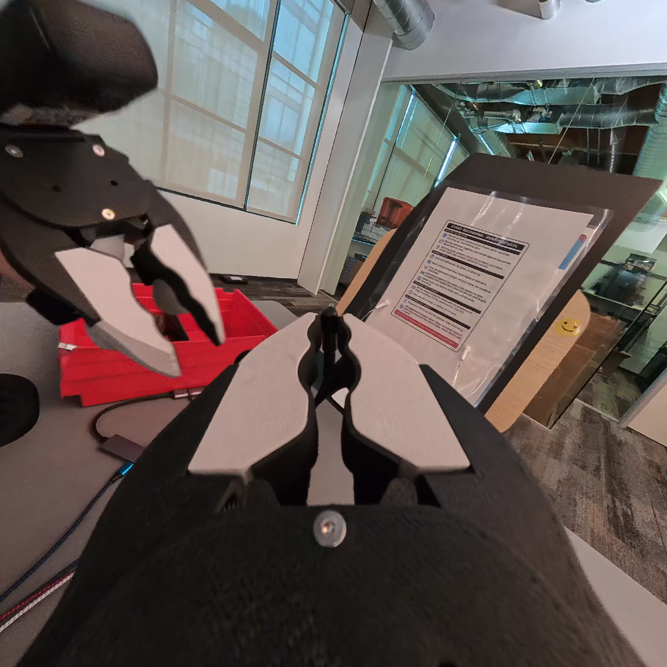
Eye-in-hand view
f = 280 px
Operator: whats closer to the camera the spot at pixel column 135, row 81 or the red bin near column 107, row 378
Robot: The spot at pixel column 135, row 81.
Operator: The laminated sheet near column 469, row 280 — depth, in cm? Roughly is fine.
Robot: 42 cm.
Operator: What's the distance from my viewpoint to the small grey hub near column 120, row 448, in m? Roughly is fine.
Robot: 0.34 m.
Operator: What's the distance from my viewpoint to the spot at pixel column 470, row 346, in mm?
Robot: 402 mm.
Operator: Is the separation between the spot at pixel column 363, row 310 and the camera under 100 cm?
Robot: Yes.
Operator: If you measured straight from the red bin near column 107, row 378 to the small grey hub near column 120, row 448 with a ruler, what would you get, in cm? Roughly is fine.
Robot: 9 cm.
